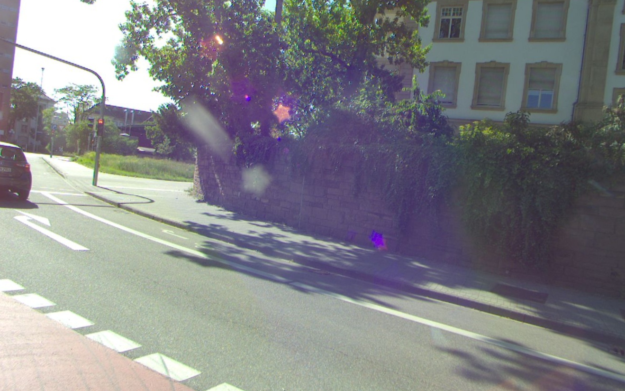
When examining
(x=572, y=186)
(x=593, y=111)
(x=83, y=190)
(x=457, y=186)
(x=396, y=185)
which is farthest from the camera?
(x=593, y=111)

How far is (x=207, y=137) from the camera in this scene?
72.7ft

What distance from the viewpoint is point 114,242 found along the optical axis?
8894mm

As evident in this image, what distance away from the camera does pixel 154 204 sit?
16.4m

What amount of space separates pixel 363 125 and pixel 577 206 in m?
5.81

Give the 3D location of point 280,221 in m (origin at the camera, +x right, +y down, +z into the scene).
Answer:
(-1.01, 0.78, 14.54)

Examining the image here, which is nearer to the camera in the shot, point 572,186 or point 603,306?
point 603,306

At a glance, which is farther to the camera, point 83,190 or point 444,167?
point 83,190

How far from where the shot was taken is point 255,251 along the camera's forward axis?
34.0ft

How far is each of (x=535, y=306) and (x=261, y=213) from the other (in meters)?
9.51

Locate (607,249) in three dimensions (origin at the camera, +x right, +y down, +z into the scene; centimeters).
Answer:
(560, 99, 893)

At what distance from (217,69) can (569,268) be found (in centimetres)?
1271

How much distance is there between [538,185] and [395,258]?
10.8 ft

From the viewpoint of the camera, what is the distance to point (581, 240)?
30.0 ft

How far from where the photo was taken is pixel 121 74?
57.8 feet

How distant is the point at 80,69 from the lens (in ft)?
70.1

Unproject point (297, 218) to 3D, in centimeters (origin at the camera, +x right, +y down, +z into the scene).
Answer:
(-45, 64, 1392)

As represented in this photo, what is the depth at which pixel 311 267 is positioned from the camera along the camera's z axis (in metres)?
9.33

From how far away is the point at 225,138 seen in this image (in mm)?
22721

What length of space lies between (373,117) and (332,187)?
217cm

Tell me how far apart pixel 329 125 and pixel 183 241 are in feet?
18.3

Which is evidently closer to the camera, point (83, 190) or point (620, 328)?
point (620, 328)

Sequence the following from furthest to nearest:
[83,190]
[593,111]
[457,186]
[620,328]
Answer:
[593,111] → [83,190] → [457,186] → [620,328]
